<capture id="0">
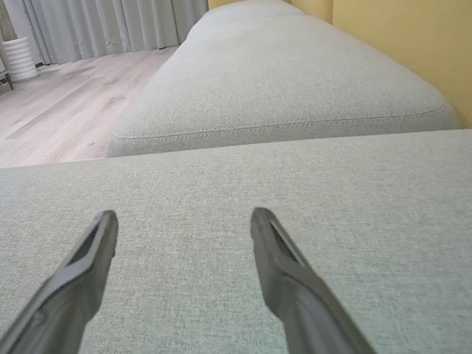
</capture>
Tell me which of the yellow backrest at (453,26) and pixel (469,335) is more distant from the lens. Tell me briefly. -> The yellow backrest at (453,26) is the farther one.
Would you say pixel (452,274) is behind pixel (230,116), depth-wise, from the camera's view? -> No
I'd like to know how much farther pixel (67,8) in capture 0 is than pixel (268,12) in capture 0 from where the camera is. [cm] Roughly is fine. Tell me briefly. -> 162 centimeters, approximately.
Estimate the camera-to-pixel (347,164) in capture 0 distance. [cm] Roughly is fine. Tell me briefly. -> Somewhere near 30 centimeters.
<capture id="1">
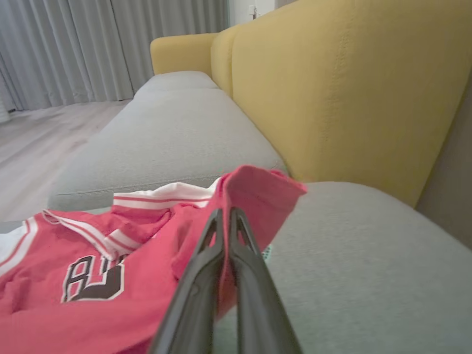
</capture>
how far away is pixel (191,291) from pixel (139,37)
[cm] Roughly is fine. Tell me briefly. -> approx 366 centimeters
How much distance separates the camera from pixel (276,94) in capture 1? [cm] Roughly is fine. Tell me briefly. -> Roughly 68 centimeters.
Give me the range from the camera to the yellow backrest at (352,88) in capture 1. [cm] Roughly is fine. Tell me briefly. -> The camera is 45 centimeters from the yellow backrest at (352,88) in capture 1.
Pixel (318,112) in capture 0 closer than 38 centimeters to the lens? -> No
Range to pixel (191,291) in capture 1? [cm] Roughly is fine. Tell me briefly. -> Approximately 6 centimeters.
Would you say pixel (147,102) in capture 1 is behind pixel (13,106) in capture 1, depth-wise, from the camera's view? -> No
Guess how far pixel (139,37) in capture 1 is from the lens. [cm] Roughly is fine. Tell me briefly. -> About 305 centimeters from the camera.
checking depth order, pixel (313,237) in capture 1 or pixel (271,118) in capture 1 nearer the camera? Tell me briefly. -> pixel (313,237) in capture 1
